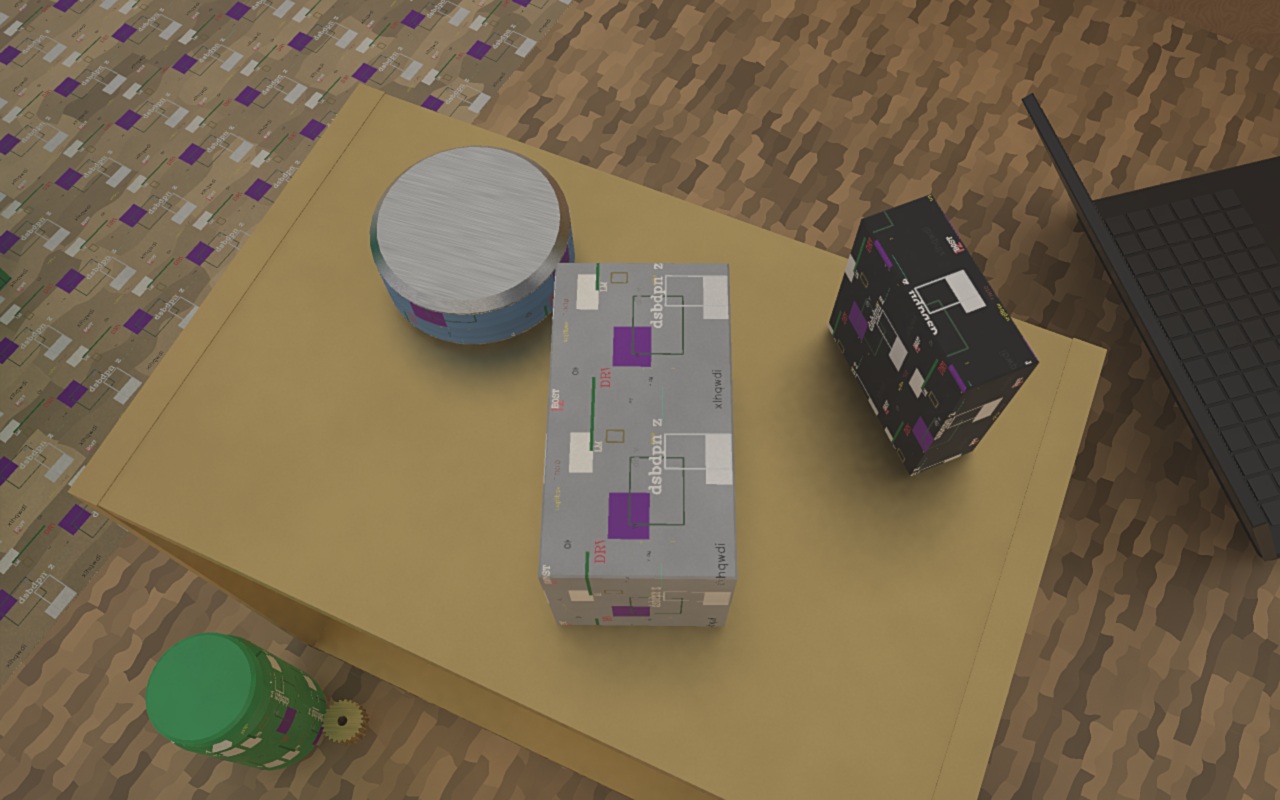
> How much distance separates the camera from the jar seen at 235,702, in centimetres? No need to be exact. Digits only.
55
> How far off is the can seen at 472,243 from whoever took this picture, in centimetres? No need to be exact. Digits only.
42
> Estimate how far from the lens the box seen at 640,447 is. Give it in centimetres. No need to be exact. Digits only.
35
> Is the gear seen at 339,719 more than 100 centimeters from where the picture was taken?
no
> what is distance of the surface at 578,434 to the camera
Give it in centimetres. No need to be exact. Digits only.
35
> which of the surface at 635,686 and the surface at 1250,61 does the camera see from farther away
surface at 1250,61
